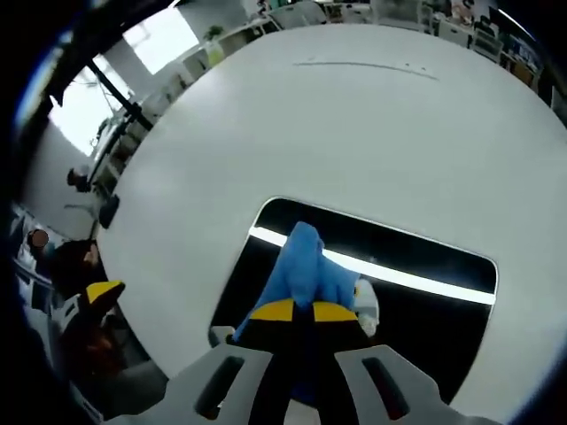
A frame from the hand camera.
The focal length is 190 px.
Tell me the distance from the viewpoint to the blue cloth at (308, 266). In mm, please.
111 mm.
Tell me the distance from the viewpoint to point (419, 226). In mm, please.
131 mm.
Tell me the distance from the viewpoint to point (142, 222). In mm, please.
240 mm.
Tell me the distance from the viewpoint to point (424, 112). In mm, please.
173 mm.
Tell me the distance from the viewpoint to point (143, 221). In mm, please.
239 mm.
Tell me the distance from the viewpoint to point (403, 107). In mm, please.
184 mm.
